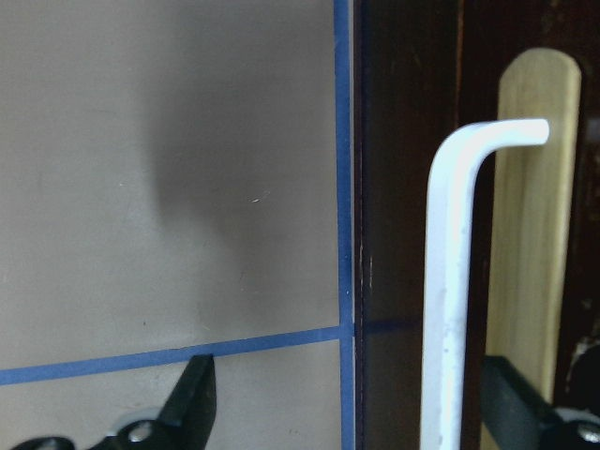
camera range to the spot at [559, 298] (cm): 13
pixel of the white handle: [448, 281]
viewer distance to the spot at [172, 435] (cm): 10
